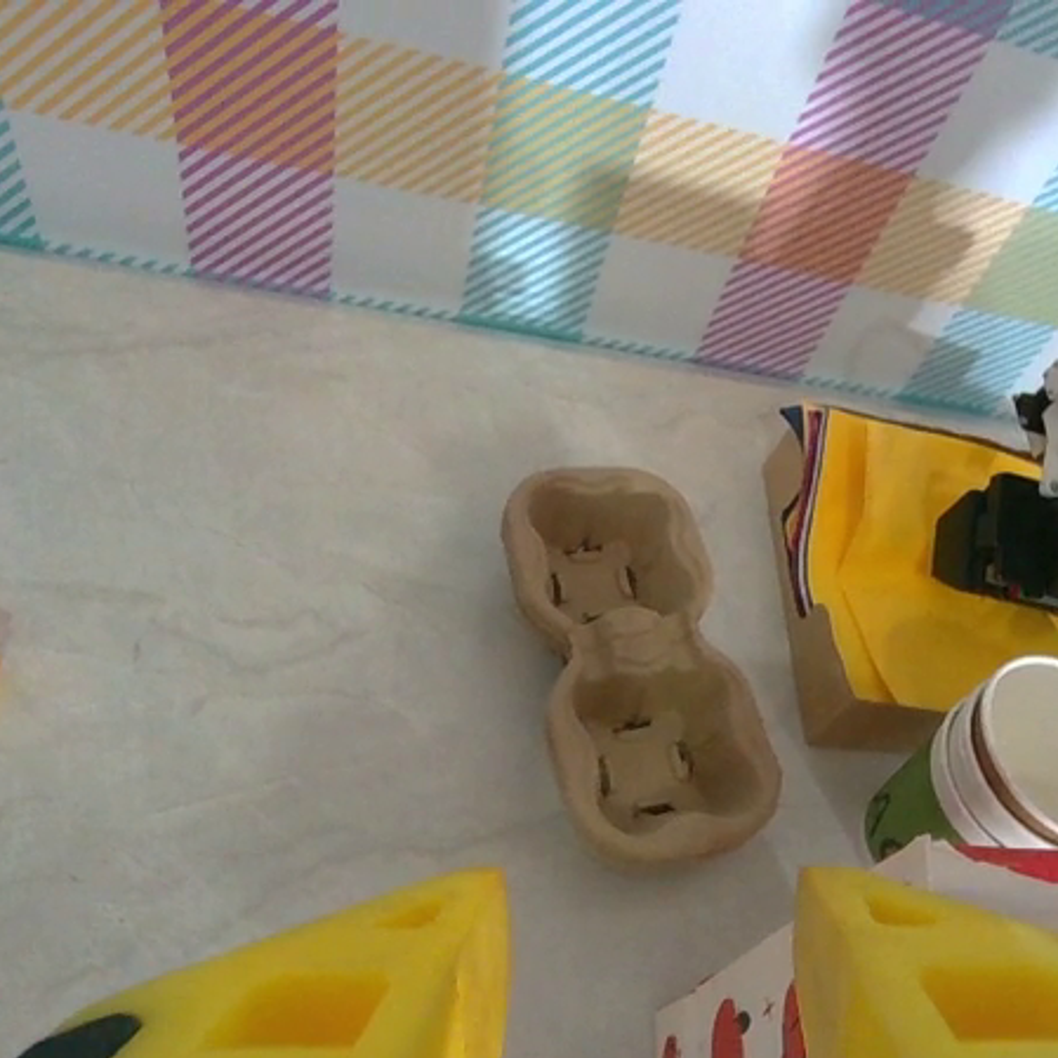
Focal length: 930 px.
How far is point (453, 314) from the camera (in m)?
0.651
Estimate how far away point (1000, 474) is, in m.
0.500
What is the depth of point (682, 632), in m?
0.478
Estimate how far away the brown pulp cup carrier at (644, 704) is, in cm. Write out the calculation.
True size ≈ 21.3 cm
Edge pixels: (565, 469), (696, 858)
Apparent size = sqrt((696 - 565)^2 + (858 - 469)^2) = 410 px
Depth = focal length * true size / apparent size = 930 * 21.3 / 410 = 48.3 cm
